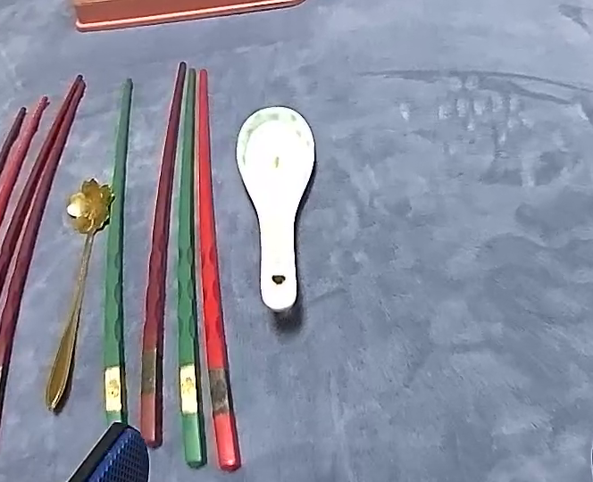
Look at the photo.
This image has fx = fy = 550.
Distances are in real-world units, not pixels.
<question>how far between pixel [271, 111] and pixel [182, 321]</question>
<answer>4.6 in</answer>
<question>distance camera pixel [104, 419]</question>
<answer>8.2 in</answer>
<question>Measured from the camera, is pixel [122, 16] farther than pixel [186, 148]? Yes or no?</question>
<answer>Yes</answer>
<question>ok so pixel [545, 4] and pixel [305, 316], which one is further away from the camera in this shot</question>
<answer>Pixel [545, 4]</answer>
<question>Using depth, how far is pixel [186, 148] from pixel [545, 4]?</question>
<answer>11.1 in</answer>
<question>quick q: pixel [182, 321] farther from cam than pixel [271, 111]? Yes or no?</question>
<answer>No</answer>
